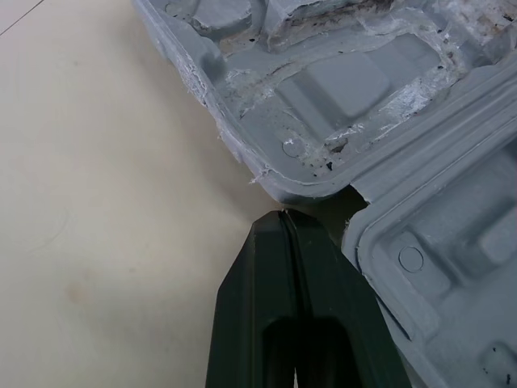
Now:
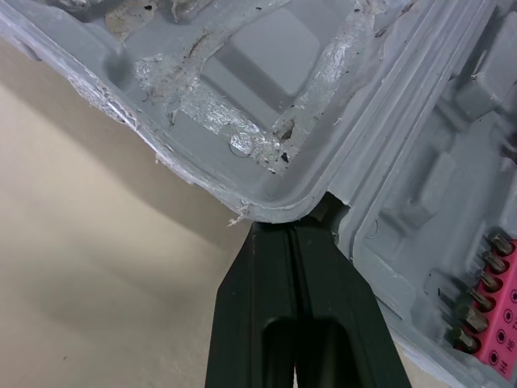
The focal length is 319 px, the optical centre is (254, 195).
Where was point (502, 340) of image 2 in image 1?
out of view
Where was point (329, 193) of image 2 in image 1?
moved
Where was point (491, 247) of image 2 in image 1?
out of view
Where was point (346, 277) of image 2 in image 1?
on the gripper
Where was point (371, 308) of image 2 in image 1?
on the gripper
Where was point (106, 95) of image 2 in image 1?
moved
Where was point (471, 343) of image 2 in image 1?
out of view
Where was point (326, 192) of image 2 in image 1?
moved
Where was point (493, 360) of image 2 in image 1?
out of view
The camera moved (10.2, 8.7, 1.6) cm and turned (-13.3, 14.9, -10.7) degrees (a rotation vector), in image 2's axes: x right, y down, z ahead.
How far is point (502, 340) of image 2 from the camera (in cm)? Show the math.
Match in image 1: out of view, so can't triangulate
Estimated depth ≈ 10.7 cm
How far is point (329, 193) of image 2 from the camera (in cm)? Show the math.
Match in image 1: it moved, so can't triangulate
Estimated depth ≈ 9.0 cm
